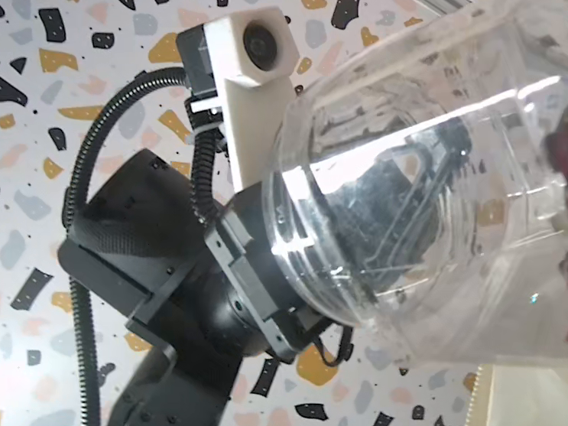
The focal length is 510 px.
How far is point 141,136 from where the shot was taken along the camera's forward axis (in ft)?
2.577

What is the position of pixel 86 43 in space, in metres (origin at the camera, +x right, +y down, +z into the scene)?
(-0.246, -0.214, 0.776)

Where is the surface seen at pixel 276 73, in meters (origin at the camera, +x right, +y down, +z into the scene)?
(-0.002, -0.058, 0.234)

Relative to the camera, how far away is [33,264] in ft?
2.628

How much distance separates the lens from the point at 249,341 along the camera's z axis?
11.46 inches

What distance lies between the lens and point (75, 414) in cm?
80.8

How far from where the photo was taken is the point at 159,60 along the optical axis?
0.775 m

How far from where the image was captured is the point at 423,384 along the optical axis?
0.794 metres

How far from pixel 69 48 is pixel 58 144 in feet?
0.387

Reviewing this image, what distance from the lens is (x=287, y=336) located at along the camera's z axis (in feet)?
0.765

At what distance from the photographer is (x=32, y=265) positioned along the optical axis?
0.802m

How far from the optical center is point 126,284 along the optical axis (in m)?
0.299

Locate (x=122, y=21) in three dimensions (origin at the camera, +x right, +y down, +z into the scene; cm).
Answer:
(-20.3, -24.4, 77.1)

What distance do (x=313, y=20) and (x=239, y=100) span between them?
57.1 centimetres
